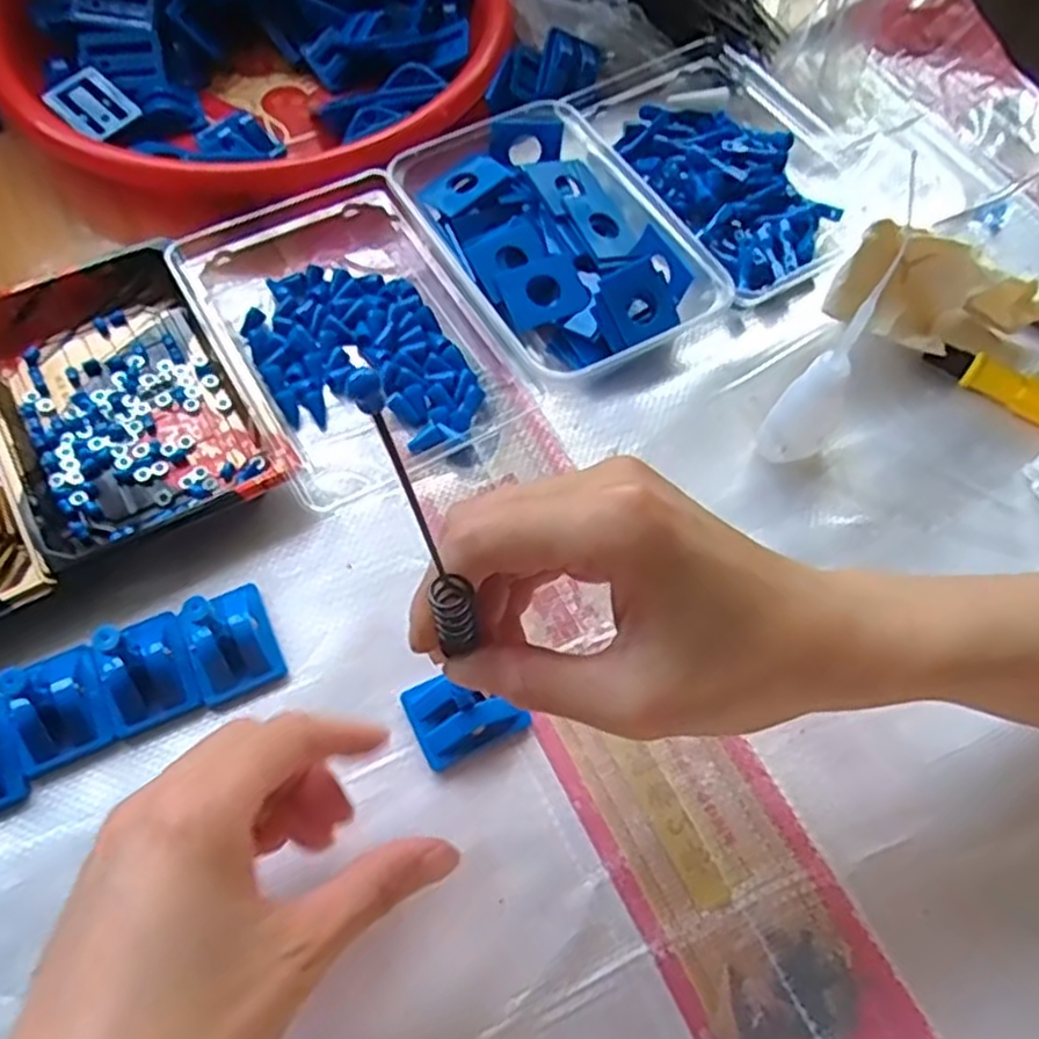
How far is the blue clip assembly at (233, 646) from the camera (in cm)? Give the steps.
Opposite edges: (195, 597), (233, 701)
Real size ≈ 4.5 cm
Apparent size = sqrt((233 - 195)^2 + (701 - 597)^2) = 111 px
Focal length ≈ 820 px
Depth = focal length * real size / apparent size = 820 * 4.5 / 111 = 33.2 cm
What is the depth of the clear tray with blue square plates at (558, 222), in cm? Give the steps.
Opposite edges: (463, 129), (650, 350)
Real size ≈ 14.8 cm
Apparent size = sqrt((650 - 463)^2 + (350 - 129)^2) = 289 px
Depth = focal length * real size / apparent size = 820 * 14.8 / 289 = 42.0 cm
